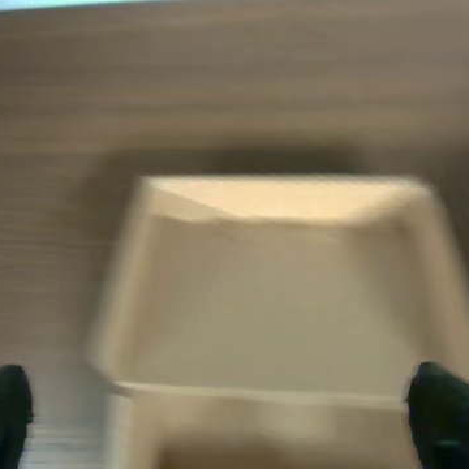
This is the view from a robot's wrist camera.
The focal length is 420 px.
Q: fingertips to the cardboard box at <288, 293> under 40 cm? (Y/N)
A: Y
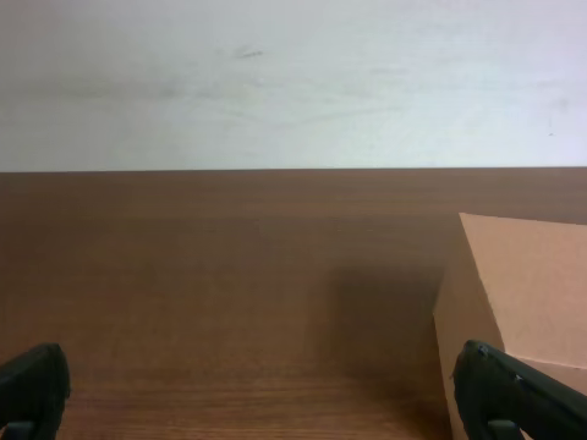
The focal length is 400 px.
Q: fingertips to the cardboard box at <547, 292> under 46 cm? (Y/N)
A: Y
